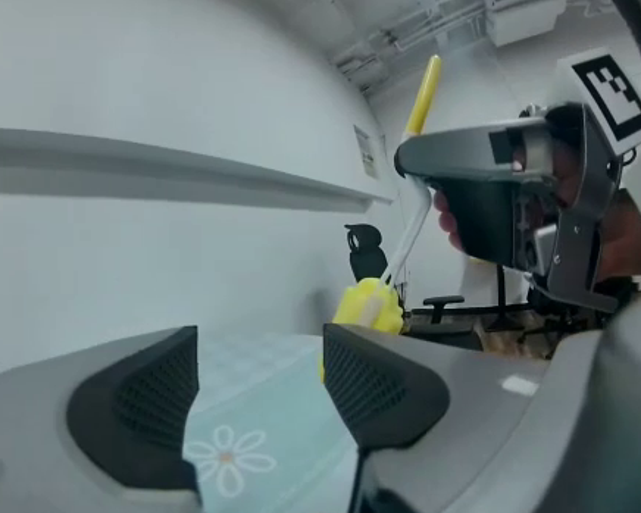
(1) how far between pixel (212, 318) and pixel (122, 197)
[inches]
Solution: 25.0
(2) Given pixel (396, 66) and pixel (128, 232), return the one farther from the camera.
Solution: pixel (396, 66)
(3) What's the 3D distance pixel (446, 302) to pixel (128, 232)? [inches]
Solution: 67.1
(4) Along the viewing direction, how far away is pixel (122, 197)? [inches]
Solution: 23.0
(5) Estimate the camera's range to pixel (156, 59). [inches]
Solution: 20.5
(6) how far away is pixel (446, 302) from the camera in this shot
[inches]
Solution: 54.4
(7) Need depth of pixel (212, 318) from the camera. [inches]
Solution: 35.5
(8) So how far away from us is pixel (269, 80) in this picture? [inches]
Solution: 44.2
